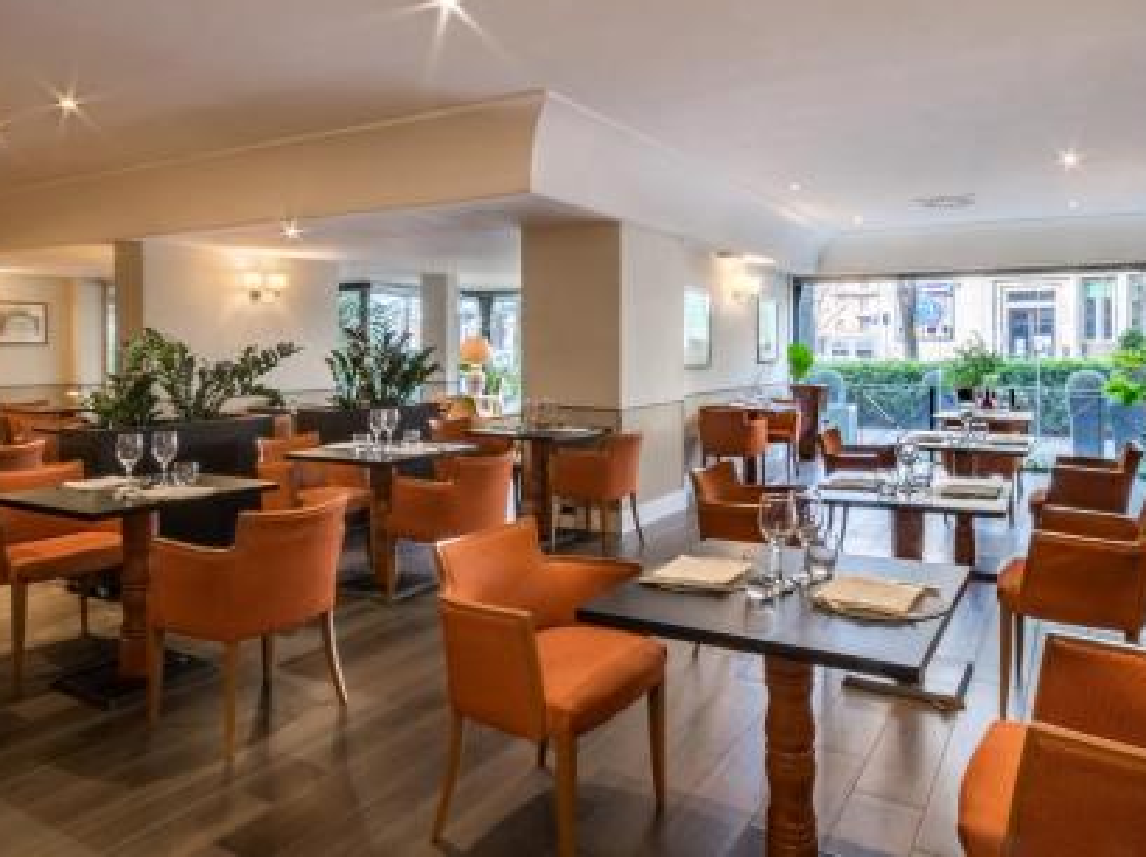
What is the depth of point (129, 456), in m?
3.898
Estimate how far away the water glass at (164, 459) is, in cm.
392.9
